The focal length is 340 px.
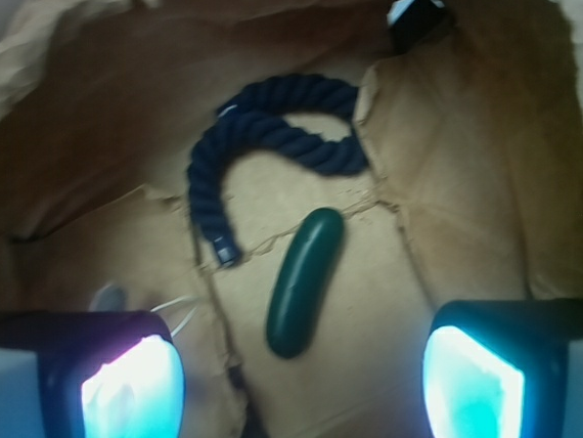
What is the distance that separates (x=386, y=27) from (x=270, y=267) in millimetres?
140

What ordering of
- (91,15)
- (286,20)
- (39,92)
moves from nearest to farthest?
1. (91,15)
2. (39,92)
3. (286,20)

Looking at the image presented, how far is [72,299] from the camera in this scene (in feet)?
0.608

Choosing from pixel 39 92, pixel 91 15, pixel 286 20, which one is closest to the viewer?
pixel 91 15

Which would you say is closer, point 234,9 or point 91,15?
point 91,15

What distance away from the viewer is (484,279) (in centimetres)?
15.8

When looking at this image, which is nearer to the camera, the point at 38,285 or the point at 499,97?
the point at 499,97

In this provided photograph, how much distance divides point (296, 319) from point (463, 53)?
0.147m

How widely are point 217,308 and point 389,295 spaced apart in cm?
8.7

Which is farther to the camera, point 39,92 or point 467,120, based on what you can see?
point 467,120

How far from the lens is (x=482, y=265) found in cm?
16.0

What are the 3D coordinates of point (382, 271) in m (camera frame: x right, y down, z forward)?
(0.045, 0.026, 0.169)

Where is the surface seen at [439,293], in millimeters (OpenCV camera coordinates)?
(71, 36, 161)

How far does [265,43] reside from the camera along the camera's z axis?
0.166 metres

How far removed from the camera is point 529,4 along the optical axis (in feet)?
0.250

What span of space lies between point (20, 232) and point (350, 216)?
17.3 cm

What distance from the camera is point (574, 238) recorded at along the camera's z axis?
0.357 ft

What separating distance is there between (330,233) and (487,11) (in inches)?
4.17

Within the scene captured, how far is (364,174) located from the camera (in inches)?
6.99

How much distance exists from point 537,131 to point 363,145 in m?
0.071

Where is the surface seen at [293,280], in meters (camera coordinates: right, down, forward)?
(0.001, 0.029, 0.156)

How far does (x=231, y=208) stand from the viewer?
0.184m

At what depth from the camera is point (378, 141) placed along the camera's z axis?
0.547 ft
